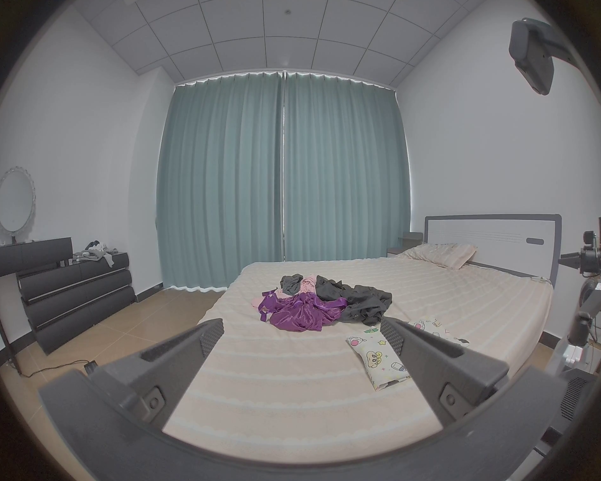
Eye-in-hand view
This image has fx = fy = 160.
In this photo, of the surface at x=225, y=319 and the surface at x=303, y=93, the more distant one is the surface at x=303, y=93.
Measured point to point, the surface at x=225, y=319 and the surface at x=257, y=231 are 4.3 feet apart.
The camera sees the surface at x=257, y=231 at a depth of 5.9 feet.
Measured from the camera, the surface at x=314, y=181 is 5.9 feet away.
